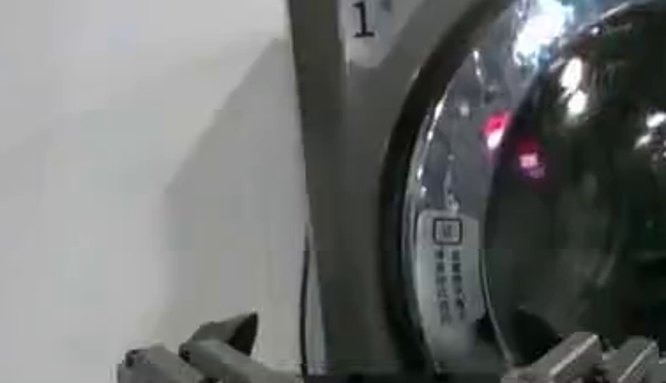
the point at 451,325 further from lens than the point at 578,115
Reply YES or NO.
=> NO
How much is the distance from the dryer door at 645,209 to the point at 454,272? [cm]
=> The Euclidean distance from the dryer door at 645,209 to the point at 454,272 measures 22.5 centimetres.
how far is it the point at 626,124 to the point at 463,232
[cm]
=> As the crow flies, the point at 626,124 to the point at 463,232 is 21.7 centimetres.
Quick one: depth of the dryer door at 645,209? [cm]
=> The dryer door at 645,209 sits 55.8 centimetres from the camera.
